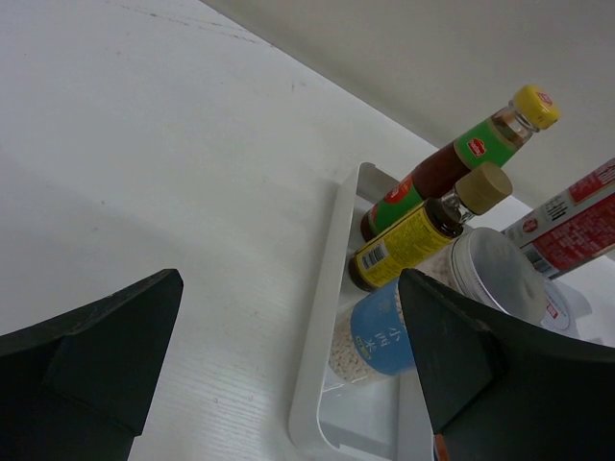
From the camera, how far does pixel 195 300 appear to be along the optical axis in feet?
0.89

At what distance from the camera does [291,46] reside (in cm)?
53.1

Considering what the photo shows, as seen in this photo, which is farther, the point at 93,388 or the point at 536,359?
the point at 93,388

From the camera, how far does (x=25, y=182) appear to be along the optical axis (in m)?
0.26

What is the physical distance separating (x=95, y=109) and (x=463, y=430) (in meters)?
0.35

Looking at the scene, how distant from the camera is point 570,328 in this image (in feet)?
0.97

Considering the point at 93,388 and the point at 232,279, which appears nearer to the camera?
the point at 93,388

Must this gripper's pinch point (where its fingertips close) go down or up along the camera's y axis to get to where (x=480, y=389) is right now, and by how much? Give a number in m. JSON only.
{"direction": "down", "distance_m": 0.017}

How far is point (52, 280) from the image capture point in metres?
0.23

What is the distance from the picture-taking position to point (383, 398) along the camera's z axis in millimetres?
299

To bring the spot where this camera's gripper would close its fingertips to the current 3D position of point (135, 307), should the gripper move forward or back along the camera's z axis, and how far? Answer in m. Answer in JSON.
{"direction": "back", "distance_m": 0.037}

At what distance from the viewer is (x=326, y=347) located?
0.832ft

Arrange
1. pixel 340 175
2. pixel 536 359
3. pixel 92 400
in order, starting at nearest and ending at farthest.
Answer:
pixel 536 359 → pixel 92 400 → pixel 340 175

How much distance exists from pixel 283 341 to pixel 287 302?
0.109 ft

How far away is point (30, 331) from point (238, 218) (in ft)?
0.80

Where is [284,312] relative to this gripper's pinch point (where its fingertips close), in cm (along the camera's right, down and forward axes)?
(-0.8, 4.5, 15.0)

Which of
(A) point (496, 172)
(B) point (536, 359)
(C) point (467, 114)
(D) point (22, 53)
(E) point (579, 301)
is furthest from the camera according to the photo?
(C) point (467, 114)

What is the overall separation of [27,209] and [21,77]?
0.423 ft

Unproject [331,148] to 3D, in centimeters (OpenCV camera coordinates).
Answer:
(3.6, -10.3, 44.2)

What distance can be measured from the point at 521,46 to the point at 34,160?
545 mm

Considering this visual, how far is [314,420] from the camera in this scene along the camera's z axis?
0.22m

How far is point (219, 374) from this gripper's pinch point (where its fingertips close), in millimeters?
137

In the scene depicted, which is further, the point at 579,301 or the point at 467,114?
the point at 467,114

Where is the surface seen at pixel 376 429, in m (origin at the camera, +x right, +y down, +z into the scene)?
(0.057, 0.147, 0.281)

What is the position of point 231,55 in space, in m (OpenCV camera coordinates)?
(-0.083, -0.217, 0.447)

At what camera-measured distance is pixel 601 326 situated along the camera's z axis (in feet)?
1.70

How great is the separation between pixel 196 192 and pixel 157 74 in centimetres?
14.6
